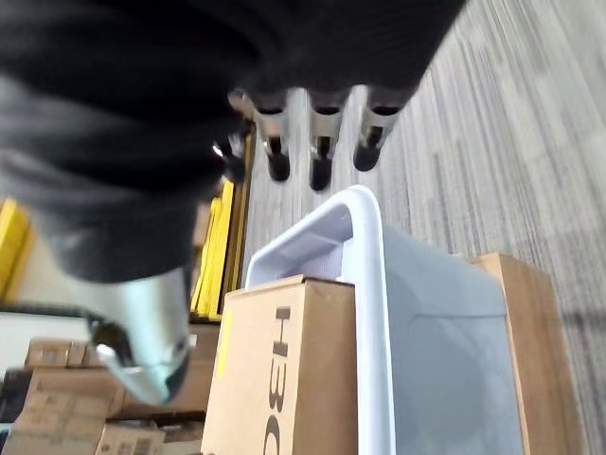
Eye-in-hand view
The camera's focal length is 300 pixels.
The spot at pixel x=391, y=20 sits 6.6 cm from the camera.
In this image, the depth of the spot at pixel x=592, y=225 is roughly 58.9 cm.
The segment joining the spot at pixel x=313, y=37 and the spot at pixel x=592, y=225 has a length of 79.4 cm.
